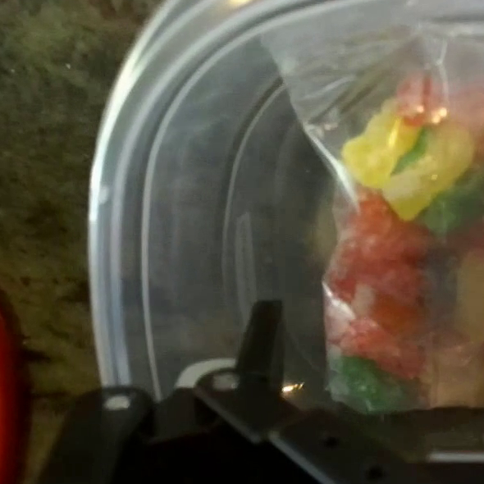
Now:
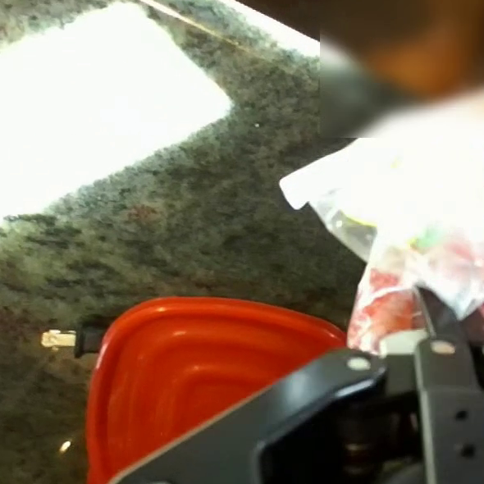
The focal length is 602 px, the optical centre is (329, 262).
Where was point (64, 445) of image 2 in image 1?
out of view
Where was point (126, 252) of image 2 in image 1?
out of view
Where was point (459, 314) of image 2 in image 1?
moved
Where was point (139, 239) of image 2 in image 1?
out of view
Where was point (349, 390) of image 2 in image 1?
on the gripper
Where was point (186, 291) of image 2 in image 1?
out of view
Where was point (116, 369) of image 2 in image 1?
out of view
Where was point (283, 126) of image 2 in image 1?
out of view
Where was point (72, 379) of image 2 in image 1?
out of view
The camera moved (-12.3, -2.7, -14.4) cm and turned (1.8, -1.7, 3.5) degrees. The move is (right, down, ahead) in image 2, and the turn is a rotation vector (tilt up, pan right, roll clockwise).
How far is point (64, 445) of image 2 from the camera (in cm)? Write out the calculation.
Match in image 1: out of view, so can't triangulate
Depth by eye ≈ 38.4 cm
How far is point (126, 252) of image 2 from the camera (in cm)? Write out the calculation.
Match in image 1: out of view, so can't triangulate
Depth by eye ≈ 33.9 cm
